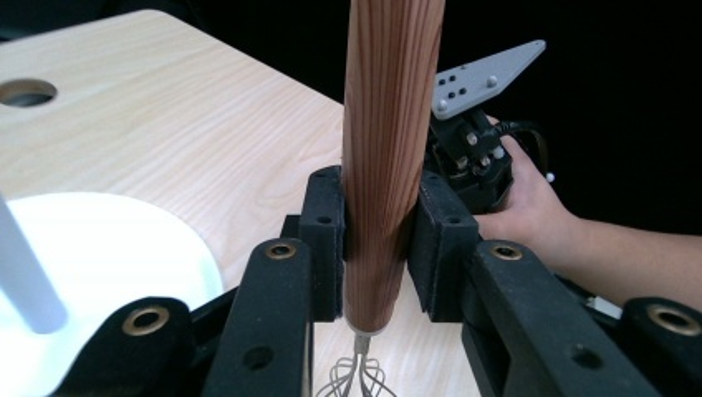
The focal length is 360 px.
Given pixel (623,258) and the handle located at (384,156), the farther one from the lens is pixel (623,258).
Given pixel (40,62) and pixel (52,224), the farther one from the lens is pixel (40,62).
Given pixel (454,338) and pixel (476,174), the farther one from the lens is pixel (454,338).
Given pixel (164,90) and pixel (684,272), the farther one from the lens is pixel (164,90).
